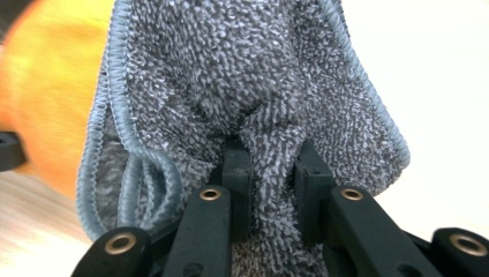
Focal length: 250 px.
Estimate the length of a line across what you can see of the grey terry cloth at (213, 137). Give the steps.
Real span: about 12.2 cm
Edges: (88, 137), (401, 137)
Apparent span = 401 - 88 = 313 px
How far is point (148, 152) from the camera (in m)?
0.08
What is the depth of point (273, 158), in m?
0.09
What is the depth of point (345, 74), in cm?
10.6
